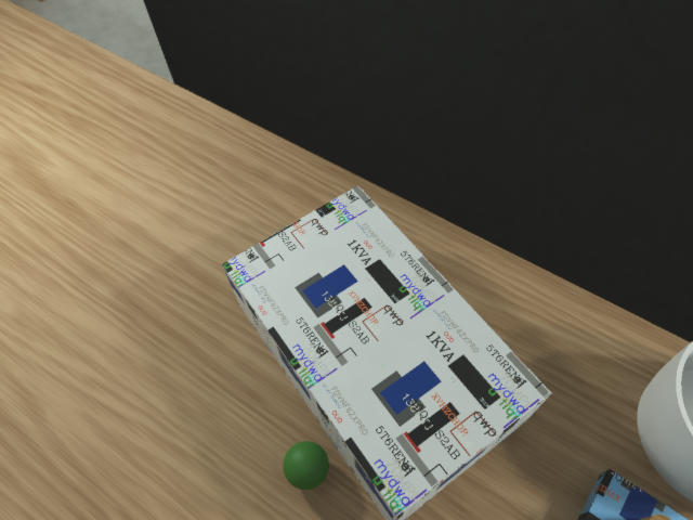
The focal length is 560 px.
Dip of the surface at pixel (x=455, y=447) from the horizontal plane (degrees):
0
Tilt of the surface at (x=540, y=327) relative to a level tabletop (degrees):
0
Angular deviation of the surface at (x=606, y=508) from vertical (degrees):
90
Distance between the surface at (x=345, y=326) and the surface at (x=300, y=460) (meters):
0.12
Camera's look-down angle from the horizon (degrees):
59
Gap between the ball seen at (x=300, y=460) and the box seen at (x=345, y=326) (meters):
0.01
